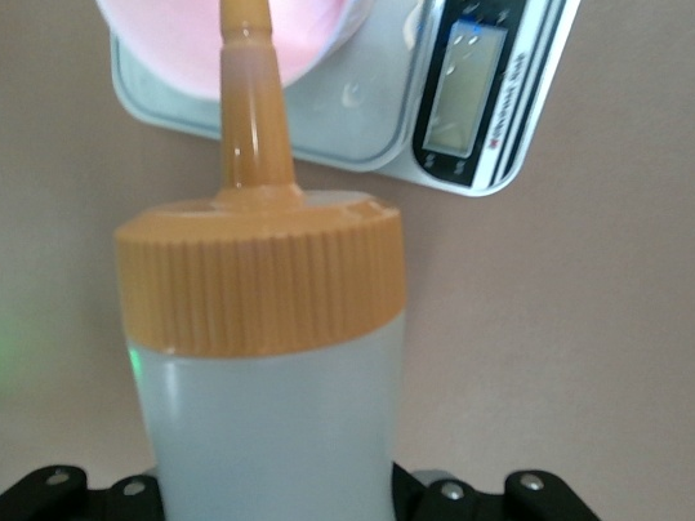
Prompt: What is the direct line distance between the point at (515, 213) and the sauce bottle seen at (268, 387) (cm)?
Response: 21.5 centimetres

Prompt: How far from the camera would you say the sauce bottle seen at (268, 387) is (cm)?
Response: 7.5 centimetres

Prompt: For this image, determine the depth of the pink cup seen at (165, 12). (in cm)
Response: 14.5 centimetres

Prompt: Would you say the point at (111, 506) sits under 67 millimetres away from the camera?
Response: no

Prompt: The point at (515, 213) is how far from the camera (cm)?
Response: 26.0 centimetres

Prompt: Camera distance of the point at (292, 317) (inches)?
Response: 2.9 inches

